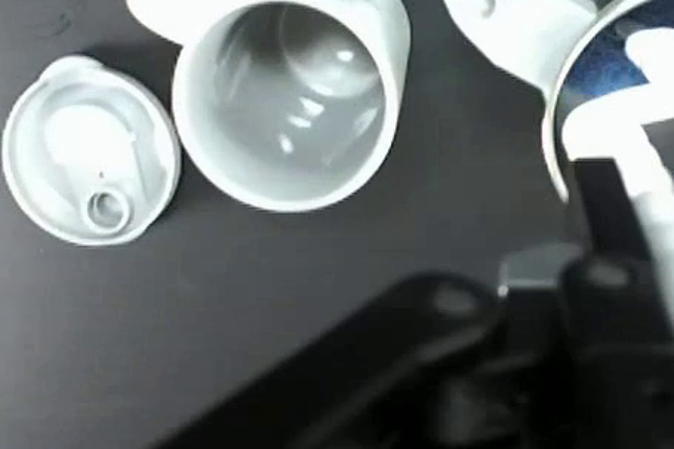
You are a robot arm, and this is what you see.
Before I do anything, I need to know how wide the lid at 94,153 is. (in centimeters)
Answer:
8.9 cm
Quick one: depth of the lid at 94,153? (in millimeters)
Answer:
541 mm
